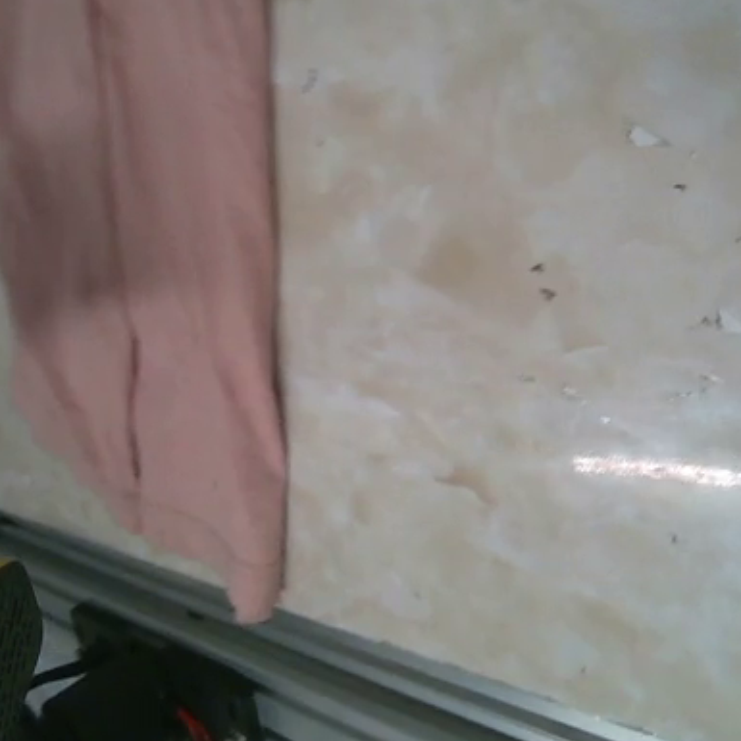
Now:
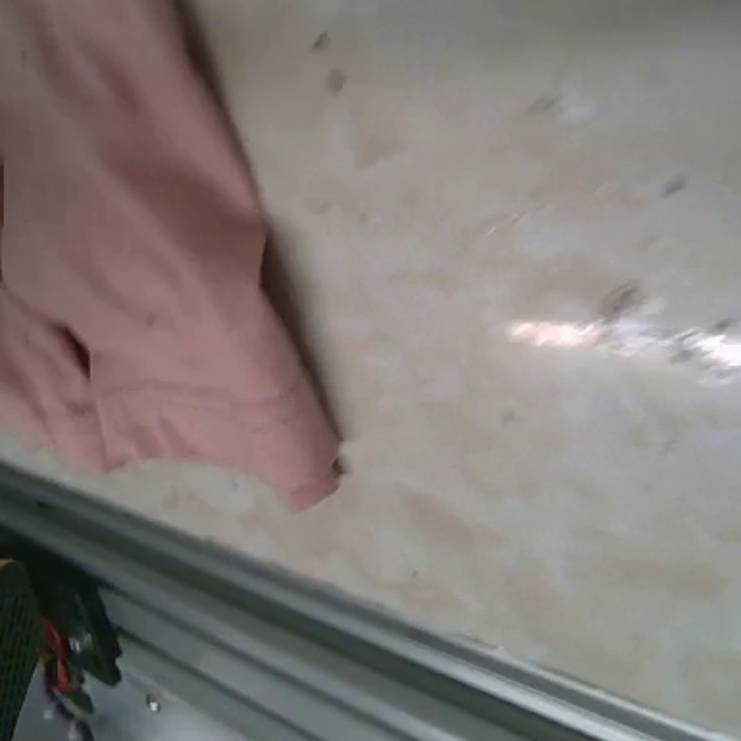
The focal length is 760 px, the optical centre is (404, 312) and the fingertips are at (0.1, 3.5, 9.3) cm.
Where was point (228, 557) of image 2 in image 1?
[392, 664]
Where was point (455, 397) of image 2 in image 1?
[629, 524]
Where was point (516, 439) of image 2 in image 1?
[680, 558]
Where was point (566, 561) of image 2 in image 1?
[722, 656]
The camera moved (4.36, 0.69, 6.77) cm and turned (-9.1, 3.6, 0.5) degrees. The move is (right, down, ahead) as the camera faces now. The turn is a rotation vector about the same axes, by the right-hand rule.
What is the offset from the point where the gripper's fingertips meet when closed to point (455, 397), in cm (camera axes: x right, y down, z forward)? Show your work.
In image 1: (629, 524)
Lens distortion: small
With the camera's turn undone = (629, 524) rotated by (9.1, -3.6, -0.5) degrees = (573, 394)
Disparity in x = 573 - 455 = 118 px
Pixels from centre = 573 - 404 = 169 px
Depth = (focal length · move right - pixels from centre · move ahead) / disparity = (760 · 4.36 - 169 · 6.77) / 118 = (3313.6 - 1144.13) / 118 = 2169.47 / 118 = 18.4 cm
Right of the camera = (x - centre x) · depth / focal length = (455 - 404) · 18.4 / 760 = 1.2 cm
Down from the camera = (y - centre y) · depth / focal length = (397 - 312) · 18.4 / 760 = 2.1 cm
From the fingertips = (right, down, depth) - fingertips = (1.2, 2.1, 18.4) - (0.1, 3.5, 9.3) = (1.1, -1.4, 9.1) cm
Is that point where the fingertips would close? no
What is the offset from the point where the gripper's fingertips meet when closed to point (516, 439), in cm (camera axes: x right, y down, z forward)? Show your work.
In image 1: (680, 558)
Lens distortion: small
With the camera's turn undone = (680, 558) rotated by (9.1, -3.6, -0.5) degrees = (620, 425)
Disparity in x = 620 - 516 = 104 px
Pixels from centre = 620 - 404 = 216 px
Depth = (focal length · move right - pixels from centre · move ahead) / disparity = (760 · 4.36 - 216 · 6.77) / 104 = (3313.6 - 1462.32) / 104 = 1851.28 / 104 = 17.8 cm
Right of the camera = (x - centre x) · depth / focal length = (516 - 404) · 17.8 / 760 = 2.6 cm
Down from the camera = (y - centre y) · depth / focal length = (439 - 312) · 17.8 / 760 = 3.0 cm
From the fingertips = (right, down, depth) - fingertips = (2.6, 3.0, 17.8) - (0.1, 3.5, 9.3) = (2.5, -0.5, 8.5) cm
Is that point where the fingertips would close? no
